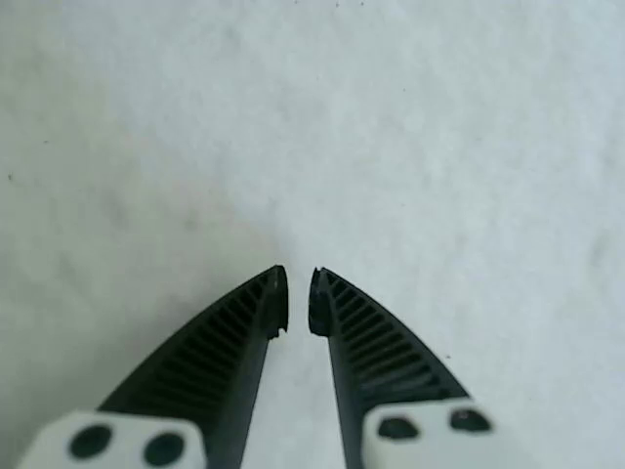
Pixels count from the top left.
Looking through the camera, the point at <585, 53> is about 19.1cm away.
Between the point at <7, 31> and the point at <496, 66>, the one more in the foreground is the point at <7, 31>.
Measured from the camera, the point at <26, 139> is 14.0cm away.
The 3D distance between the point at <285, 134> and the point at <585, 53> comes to 13.7cm.
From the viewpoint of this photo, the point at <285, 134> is 16.1cm away.
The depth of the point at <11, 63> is 13.9cm.
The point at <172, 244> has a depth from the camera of 14.9cm.
